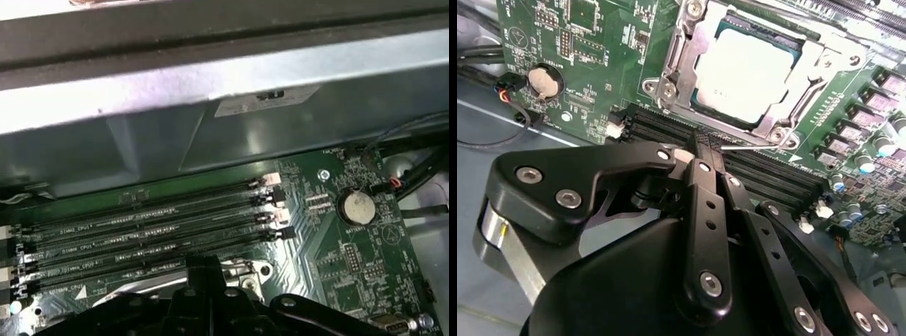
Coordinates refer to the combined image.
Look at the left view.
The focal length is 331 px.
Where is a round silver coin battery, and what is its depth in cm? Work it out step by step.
Pixel: (355, 207)
Edges: (339, 208), (374, 208)
Size in pixels = 374 - 339 = 35 px
Physical size ≈ 2.1 cm
Depth = focal length · physical size / size in pixels = 331 · 2.1 / 35 = 19.9 cm
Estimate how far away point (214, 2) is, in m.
0.06
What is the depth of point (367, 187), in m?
0.21
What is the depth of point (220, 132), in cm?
12.2
